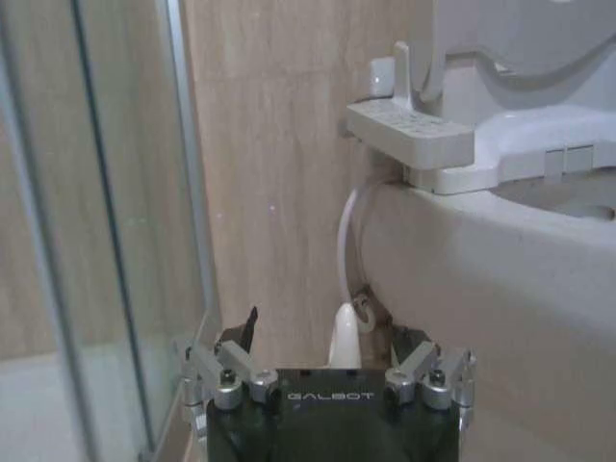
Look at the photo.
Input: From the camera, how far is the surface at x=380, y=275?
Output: ~575 mm
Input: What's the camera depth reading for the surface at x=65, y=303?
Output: ~320 mm
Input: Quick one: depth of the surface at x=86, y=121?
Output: ~370 mm
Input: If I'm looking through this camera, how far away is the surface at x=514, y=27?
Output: ~426 mm
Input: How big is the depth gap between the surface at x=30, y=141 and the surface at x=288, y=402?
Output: ~166 mm
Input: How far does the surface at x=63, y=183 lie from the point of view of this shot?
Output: ~324 mm
